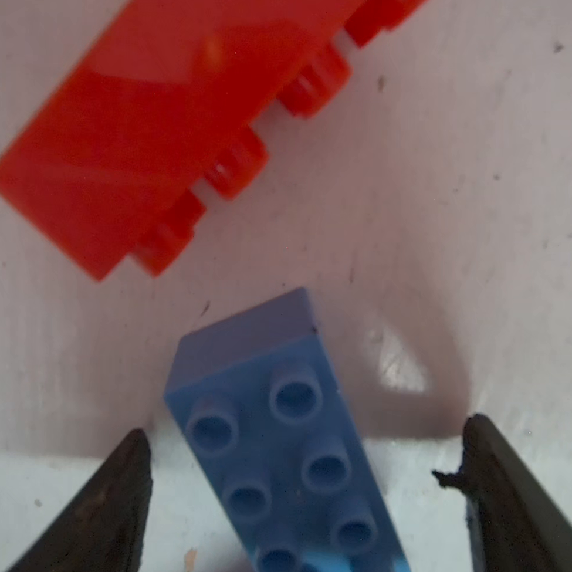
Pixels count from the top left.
Input: How far the fingers are from the blue brick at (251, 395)? Answer in a sentence.
Output: I estimate 31 millimeters.
